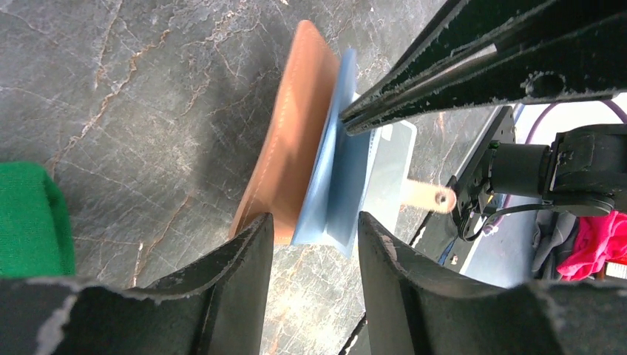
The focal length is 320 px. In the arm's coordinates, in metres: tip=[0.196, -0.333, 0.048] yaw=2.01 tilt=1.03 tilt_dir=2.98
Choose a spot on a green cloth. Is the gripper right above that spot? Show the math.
Green cloth: pixel (35, 236)
Going straight down, the gripper lands at: (313, 218)
Gap right in the image ≈ -0.097 m
Gap up in the image ≈ 0.005 m (measured parallel to the ground, though from here the point appears below the landing spot)
Image right, in the arm's axes = (cos(yaw), sin(yaw)) = (cos(2.01), sin(2.01)) = (-0.425, 0.905)
Image up, in the arm's axes = (-sin(yaw), cos(yaw)) = (-0.905, -0.425)
Move = gap right × image right + gap up × image up = -0.097 × (-0.425, 0.905) + 0.005 × (-0.905, -0.425) = (0.037, -0.090) m
New position = tip + move = (0.196, -0.333) + (0.037, -0.090) = (0.233, -0.423) m
Distance to move = √(0.037² + (-0.090)²) = 0.097 m
Lined up (within 0.02 m)? 0.097 ≥ 0.02, so no
